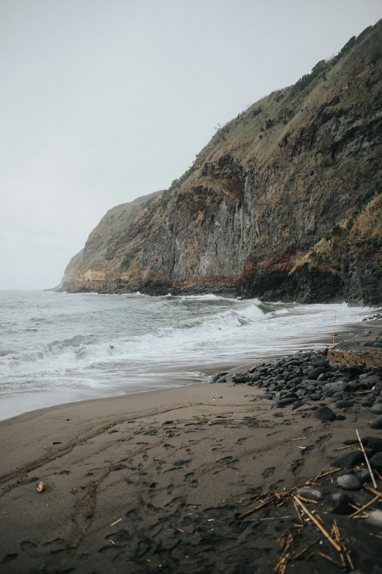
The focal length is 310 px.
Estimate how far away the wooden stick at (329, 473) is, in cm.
189.2
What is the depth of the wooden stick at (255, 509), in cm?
168.5
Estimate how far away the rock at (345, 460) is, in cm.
194.4
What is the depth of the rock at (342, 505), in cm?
156.7
